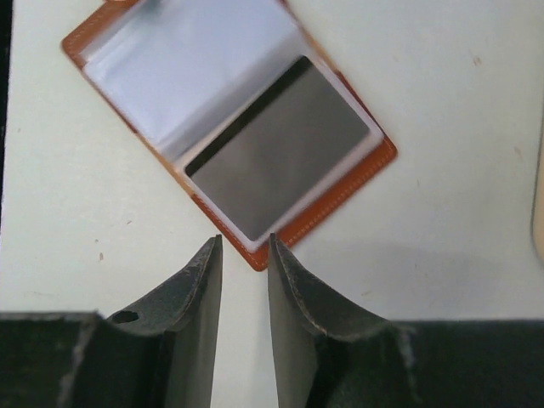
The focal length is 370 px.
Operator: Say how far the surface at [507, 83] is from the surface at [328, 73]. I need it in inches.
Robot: approx. 4.2 inches
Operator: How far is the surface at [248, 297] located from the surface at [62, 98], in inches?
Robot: approx. 5.8 inches
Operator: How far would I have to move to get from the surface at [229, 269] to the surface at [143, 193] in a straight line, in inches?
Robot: approx. 2.5 inches
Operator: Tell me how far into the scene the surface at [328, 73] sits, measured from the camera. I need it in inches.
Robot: approx. 7.4 inches
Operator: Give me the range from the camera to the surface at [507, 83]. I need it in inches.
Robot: approx. 8.4 inches
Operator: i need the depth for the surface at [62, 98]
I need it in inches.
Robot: approx. 7.2 inches
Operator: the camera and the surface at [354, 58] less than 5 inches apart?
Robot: no
